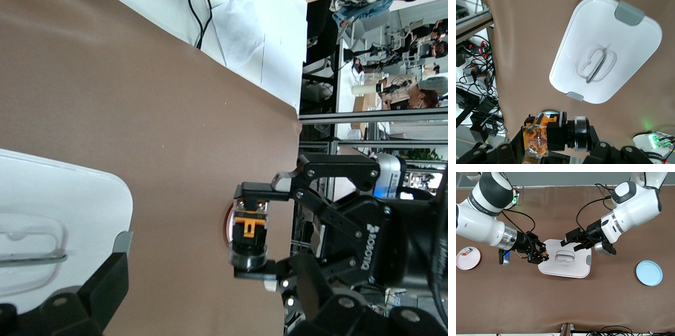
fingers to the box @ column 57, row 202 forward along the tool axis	21.7 centimeters
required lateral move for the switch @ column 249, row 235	right
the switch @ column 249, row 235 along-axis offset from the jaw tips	7.4 centimeters
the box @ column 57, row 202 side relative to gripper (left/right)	left
